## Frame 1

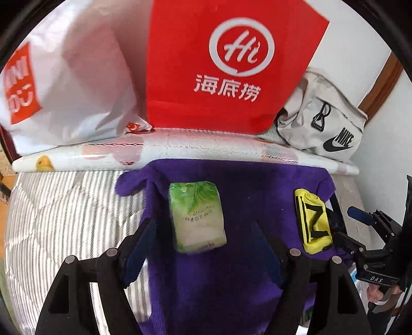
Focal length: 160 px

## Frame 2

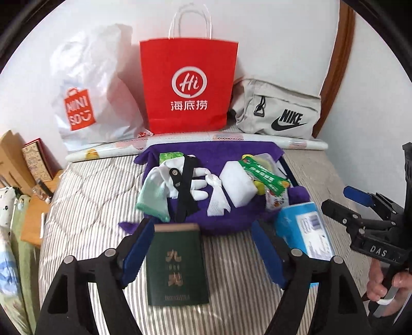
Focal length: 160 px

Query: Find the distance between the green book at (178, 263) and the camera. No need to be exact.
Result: 0.18 m
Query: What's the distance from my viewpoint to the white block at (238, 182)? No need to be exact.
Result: 0.29 m
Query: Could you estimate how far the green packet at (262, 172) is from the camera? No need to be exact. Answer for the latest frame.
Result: 0.32 m
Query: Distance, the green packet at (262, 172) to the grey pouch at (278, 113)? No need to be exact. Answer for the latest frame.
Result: 0.22 m
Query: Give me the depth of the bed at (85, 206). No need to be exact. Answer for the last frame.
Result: 0.28 m
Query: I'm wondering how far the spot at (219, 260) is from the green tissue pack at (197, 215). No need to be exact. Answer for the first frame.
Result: 0.06 m
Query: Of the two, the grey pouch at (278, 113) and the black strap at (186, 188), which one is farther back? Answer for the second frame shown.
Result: The grey pouch
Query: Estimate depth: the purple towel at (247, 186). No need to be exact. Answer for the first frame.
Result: 0.22 m
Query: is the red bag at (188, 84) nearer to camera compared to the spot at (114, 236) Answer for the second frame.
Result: Nope
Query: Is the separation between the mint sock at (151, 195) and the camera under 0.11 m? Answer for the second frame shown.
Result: Nope
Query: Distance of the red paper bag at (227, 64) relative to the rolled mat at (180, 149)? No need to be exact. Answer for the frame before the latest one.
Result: 0.13 m
